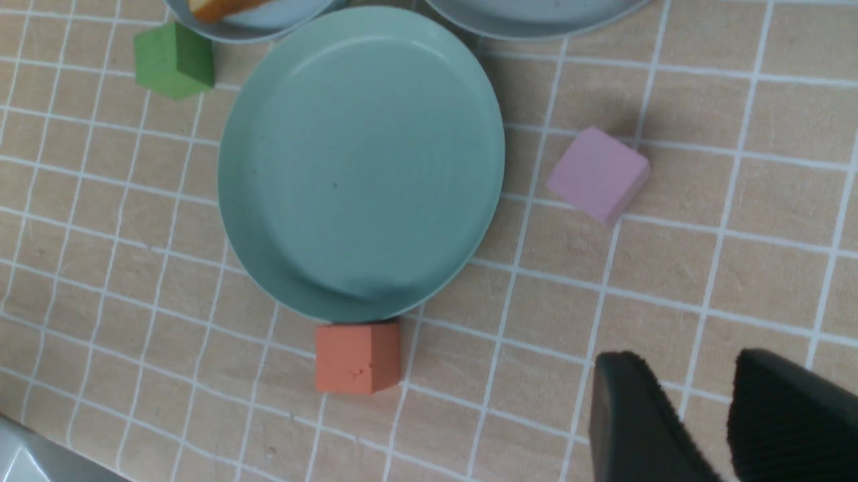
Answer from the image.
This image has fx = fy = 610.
Where should a text box go to avoid covering the pink block at x=600, y=175, left or right?
left
Would cropping away the right half of this picture keep the pink block at x=600, y=175 in view?
no
If you index the photo as a matrix with rows counted from the top, does the pink block at x=600, y=175 sit in a later row than the orange-red cube at x=356, y=347?
no
If objects in the photo were listed from top to bottom, which of the orange-red cube at x=356, y=347 or the pink block at x=600, y=175 would come earlier?
the pink block
